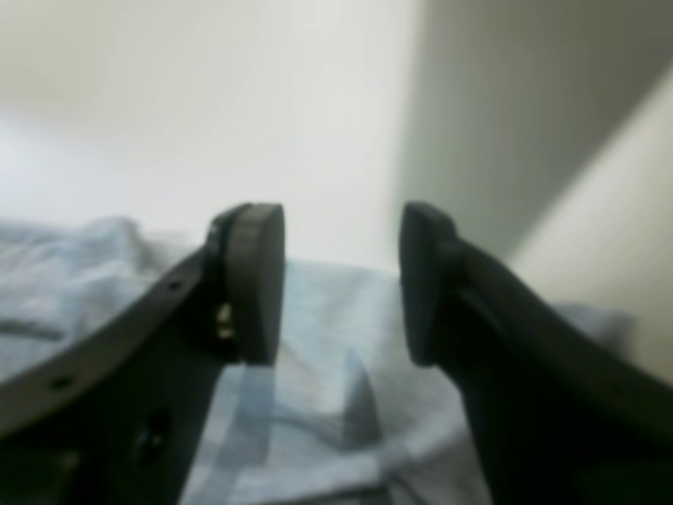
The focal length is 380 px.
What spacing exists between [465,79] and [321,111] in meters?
0.086

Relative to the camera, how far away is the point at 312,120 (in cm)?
23.9

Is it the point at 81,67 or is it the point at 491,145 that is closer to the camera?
the point at 491,145

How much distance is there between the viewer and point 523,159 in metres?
0.204

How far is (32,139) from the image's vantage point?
298mm

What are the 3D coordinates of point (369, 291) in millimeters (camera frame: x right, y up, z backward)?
(18, -21, -212)

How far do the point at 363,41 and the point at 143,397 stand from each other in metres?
0.240

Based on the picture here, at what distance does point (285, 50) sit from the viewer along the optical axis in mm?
253

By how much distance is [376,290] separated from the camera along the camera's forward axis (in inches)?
8.29

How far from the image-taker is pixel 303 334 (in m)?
0.214

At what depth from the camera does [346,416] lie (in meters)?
0.199

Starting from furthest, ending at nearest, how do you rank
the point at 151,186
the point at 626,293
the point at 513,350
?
the point at 151,186 > the point at 626,293 > the point at 513,350

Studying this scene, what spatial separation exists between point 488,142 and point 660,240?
0.094m

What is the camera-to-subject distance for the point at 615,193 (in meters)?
0.191

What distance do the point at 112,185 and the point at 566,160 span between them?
28.6 cm

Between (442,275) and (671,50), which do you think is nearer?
(442,275)

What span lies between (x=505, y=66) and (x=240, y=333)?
21.0cm

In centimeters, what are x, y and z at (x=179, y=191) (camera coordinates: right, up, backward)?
(-10.4, 4.0, -25.5)

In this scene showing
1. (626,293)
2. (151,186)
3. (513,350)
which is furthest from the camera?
(151,186)

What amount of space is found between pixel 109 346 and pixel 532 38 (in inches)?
9.86

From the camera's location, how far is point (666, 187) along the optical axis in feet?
0.609

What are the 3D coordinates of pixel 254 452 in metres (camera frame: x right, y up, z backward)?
(-0.044, -0.108, -0.208)
